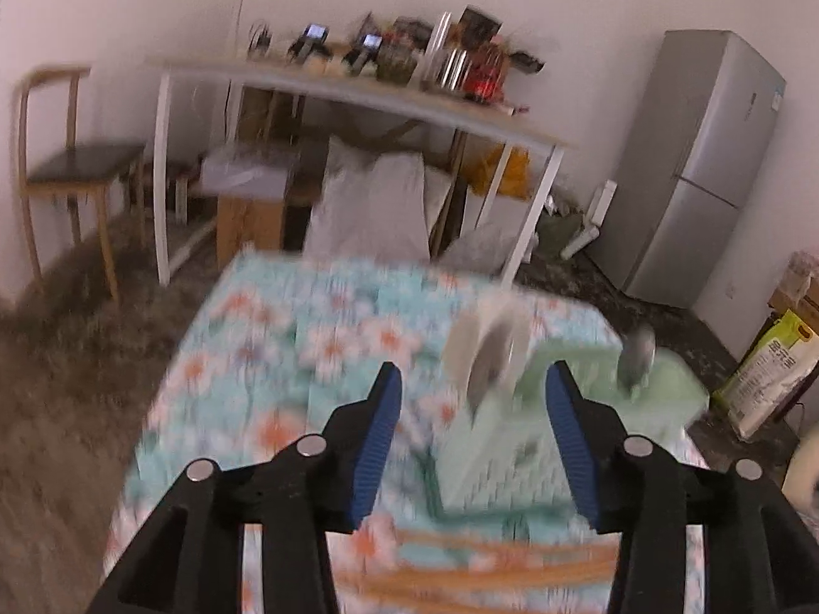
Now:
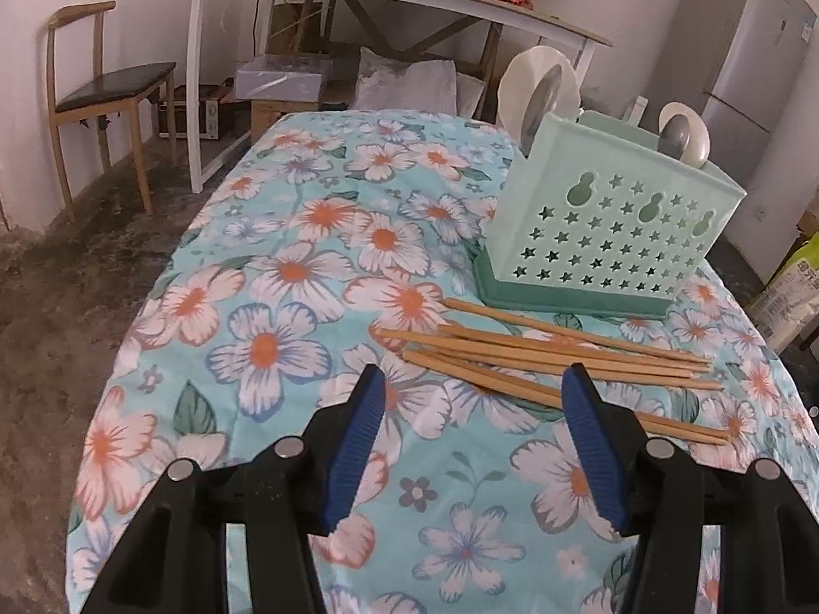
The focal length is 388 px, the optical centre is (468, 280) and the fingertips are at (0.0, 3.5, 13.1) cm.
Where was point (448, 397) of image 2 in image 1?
out of view
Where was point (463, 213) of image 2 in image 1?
[415, 421]
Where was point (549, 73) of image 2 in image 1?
[494, 326]
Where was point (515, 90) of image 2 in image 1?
[461, 351]
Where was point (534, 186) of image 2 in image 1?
[479, 451]
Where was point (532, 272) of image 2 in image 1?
[479, 503]
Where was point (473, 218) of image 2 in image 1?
[426, 422]
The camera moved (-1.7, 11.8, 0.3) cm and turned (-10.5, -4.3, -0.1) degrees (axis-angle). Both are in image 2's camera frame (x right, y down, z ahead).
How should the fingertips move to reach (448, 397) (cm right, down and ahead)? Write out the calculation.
In image 1: out of view, so can't triangulate
Depth by eye ≈ 19.9 cm
Right of the camera ≈ -1.1 cm
Down from the camera ≈ 6.2 cm
Offset = (right, down, depth) - fingertips = (-1.1, 6.2, 19.9) - (0.0, 3.5, 13.1) = (-1.1, 2.7, 6.8) cm
Between the fingers? no
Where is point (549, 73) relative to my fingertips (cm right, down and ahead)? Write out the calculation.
In image 1: (494, 326)
Lens distortion: too large to triangulate
Depth by eye ≈ 21.4 cm
Right of the camera ≈ 5.1 cm
Down from the camera ≈ -12.9 cm
Offset = (right, down, depth) - fingertips = (5.1, -12.9, 21.4) - (0.0, 3.5, 13.1) = (5.1, -16.4, 8.3) cm
Between the fingers? no
